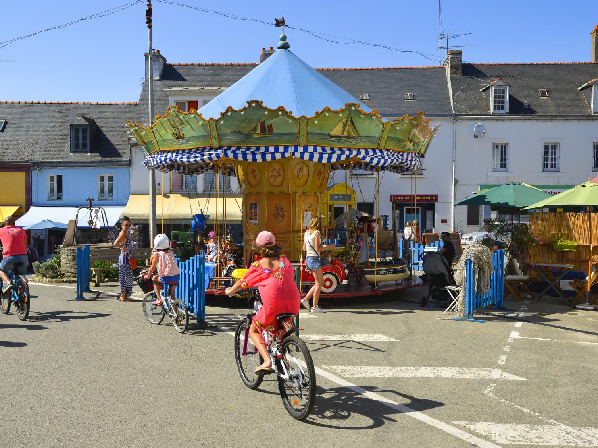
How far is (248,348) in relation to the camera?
637 centimetres

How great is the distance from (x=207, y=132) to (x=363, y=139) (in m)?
3.20

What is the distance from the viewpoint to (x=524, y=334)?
31.3ft

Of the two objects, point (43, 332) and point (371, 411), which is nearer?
point (371, 411)

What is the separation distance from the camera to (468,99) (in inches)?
1253

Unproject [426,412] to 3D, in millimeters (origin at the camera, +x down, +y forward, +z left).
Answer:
(1702, 5679, -1146)

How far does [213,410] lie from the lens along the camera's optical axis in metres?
5.56

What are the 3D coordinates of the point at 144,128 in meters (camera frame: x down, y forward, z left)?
(-2.23, 14.44, 3.61)

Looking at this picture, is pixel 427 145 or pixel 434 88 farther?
pixel 434 88

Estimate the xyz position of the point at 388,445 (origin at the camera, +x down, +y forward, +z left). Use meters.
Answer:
(1.72, 4.86, -0.69)

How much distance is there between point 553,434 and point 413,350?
10.1ft

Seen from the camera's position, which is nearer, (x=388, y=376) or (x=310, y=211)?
(x=388, y=376)

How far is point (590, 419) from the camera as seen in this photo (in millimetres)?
5646

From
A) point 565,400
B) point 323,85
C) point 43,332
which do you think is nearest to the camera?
point 565,400

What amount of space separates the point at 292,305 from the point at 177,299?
13.0 feet

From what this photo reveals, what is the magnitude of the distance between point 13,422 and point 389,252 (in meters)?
15.3

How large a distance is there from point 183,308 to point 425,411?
461 cm

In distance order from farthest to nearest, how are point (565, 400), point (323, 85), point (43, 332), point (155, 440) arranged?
point (323, 85), point (43, 332), point (565, 400), point (155, 440)

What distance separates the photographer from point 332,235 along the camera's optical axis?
16.4m

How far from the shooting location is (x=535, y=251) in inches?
542

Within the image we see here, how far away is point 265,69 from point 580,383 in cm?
1040

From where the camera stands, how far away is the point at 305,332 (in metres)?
9.37

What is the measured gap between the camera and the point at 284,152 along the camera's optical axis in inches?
492
